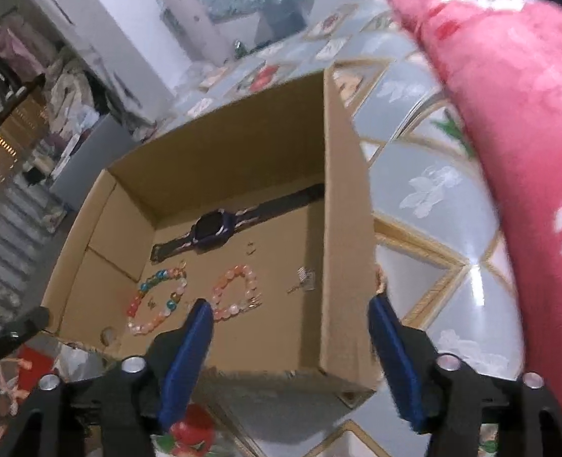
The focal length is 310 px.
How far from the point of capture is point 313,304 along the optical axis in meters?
0.25

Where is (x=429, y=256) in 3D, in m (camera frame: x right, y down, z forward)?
(0.112, 0.021, 0.217)

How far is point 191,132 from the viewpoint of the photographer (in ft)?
0.97

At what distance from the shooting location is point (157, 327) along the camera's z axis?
31.1 centimetres

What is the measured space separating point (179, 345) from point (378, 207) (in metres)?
0.22

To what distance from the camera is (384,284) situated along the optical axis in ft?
0.74

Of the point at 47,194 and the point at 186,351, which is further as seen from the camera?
the point at 47,194

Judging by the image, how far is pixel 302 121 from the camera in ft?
0.88

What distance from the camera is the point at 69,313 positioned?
0.27 meters

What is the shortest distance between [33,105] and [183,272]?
2887 millimetres

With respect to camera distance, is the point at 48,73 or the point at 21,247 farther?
the point at 21,247

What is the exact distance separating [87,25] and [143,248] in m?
1.91

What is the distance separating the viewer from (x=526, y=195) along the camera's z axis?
0.19 m

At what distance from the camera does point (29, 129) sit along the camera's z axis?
1959mm

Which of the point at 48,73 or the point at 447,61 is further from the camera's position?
the point at 48,73

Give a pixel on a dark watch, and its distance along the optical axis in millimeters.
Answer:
(213, 228), 331 millimeters

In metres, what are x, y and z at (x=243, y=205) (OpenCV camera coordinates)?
(-0.042, -0.026, 0.350)

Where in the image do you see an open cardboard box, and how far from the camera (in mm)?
(342, 246), 153 mm

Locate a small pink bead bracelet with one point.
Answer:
(250,279)

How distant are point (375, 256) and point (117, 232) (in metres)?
0.30

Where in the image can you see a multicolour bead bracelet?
[137, 305]

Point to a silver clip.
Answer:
(304,279)
